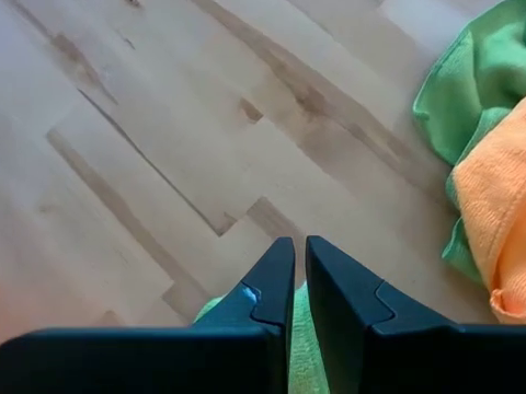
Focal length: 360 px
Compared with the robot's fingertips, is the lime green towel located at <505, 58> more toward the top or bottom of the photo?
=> Top.
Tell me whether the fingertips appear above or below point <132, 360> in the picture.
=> Above.
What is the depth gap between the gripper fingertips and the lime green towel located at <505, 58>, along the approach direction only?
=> 18.0 cm.
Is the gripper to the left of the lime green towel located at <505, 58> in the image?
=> Yep.
